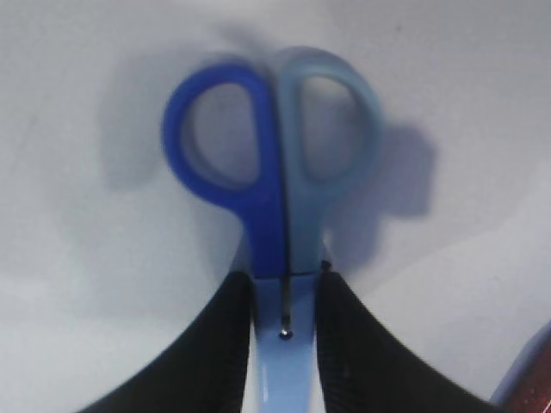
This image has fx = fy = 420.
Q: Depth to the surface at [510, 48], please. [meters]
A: roughly 0.105 meters
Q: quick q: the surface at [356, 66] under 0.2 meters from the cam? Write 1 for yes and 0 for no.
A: 1
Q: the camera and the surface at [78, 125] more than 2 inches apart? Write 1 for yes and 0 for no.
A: 1
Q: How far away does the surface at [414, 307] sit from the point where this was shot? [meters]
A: roughly 0.130 meters
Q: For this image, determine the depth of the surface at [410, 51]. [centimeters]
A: roughly 10.2 centimeters
